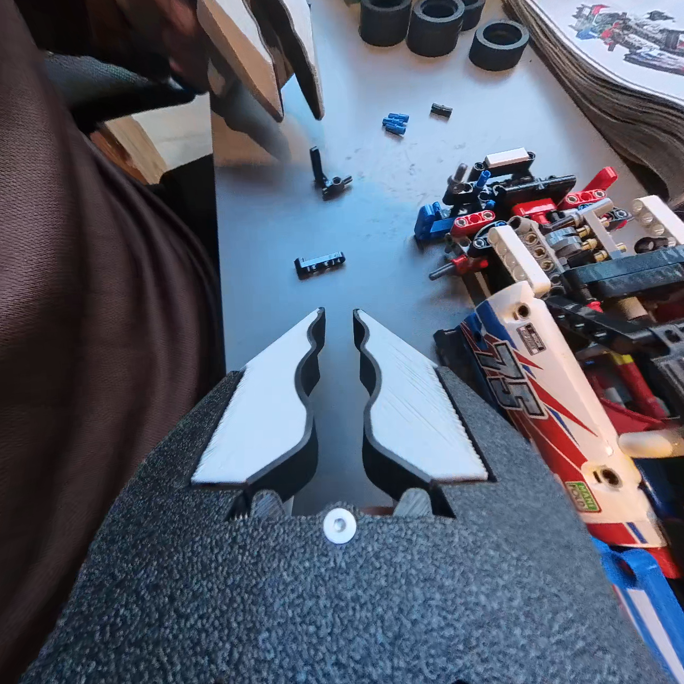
Which is at a greater distance from the camera, point 524,366 or point 317,391?

point 317,391

Figure out whether point 539,497 or point 672,120 is nearer the camera.

point 539,497

Depth check: is point 70,302 in front of point 556,85 from the camera's point of view? Return a boolean.

true

Tell me how far it is between point 6,612 and point 556,85. (Unit: cm) Leave out the unit.

44.9

